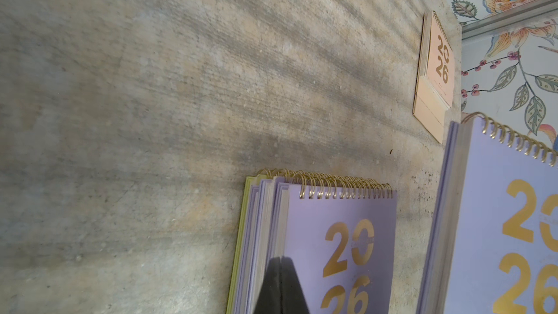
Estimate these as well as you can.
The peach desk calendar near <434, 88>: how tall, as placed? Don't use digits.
sixteen millimetres
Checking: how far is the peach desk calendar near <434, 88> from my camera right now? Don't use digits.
four hundred thirty-four millimetres
